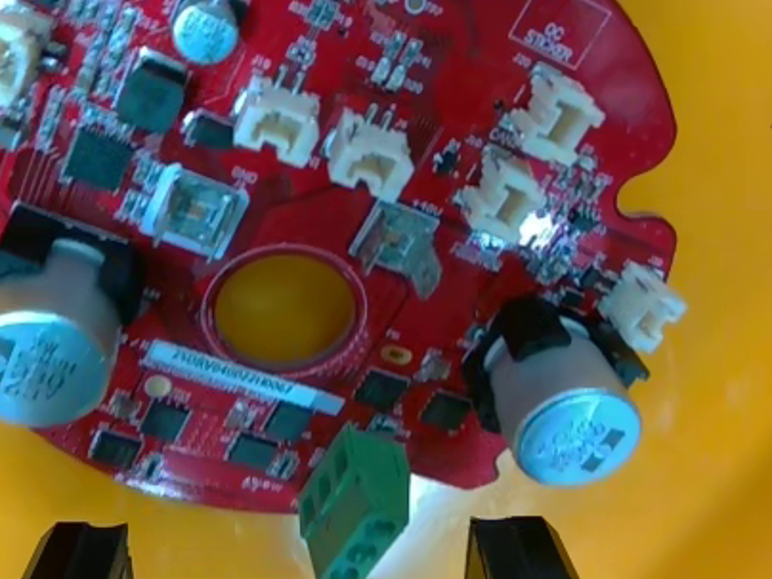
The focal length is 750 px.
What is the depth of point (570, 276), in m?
0.099
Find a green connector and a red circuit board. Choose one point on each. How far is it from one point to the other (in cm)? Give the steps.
Green connector: pixel (360, 497), depth ≈ 9.9 cm
Red circuit board: pixel (471, 54), depth ≈ 8.4 cm
Gap in the image plane ≈ 5.7 cm
Depth gap = 9.9 − 8.4 = 1.5 cm
Straight-line distance = √(gap in the image plane² + depth gap²) = √(5.7² + 1.5²) = 5.9 cm
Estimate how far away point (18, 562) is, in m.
0.115
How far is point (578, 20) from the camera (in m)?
0.083
